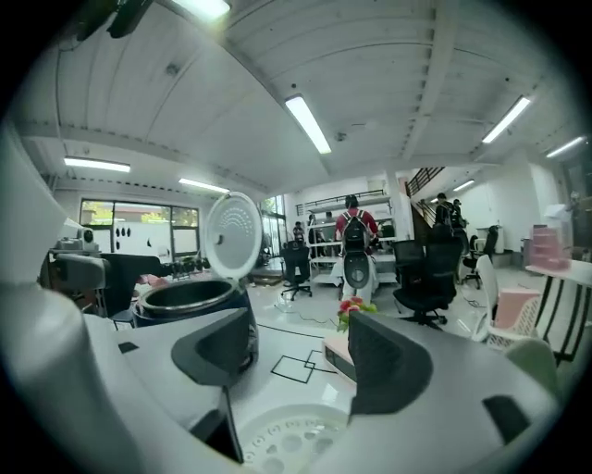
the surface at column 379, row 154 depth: 260.9cm.
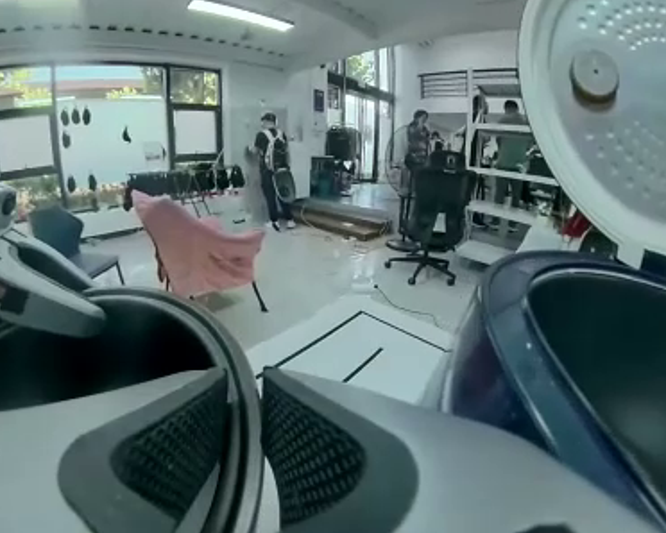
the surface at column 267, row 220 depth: 399.3cm.
